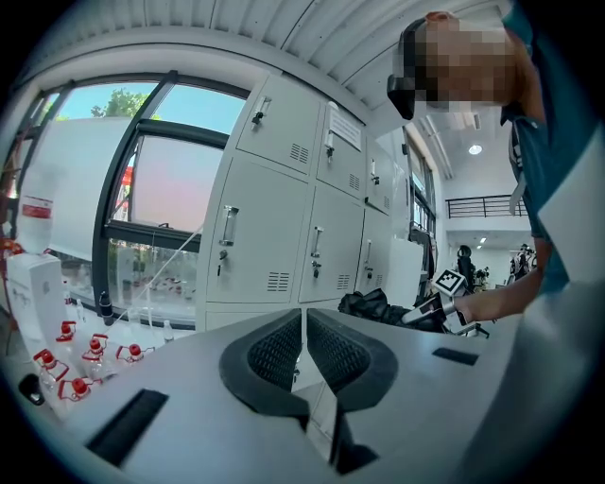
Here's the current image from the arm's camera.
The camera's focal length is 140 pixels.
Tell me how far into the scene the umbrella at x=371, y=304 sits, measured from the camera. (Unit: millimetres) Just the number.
370
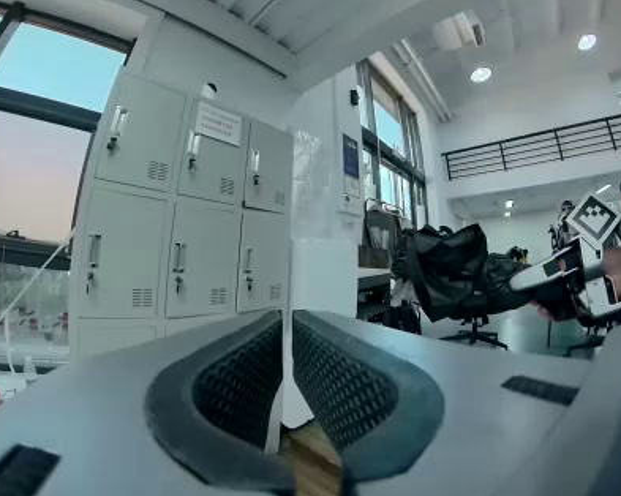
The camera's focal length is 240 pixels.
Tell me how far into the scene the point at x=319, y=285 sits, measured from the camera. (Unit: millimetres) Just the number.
1407
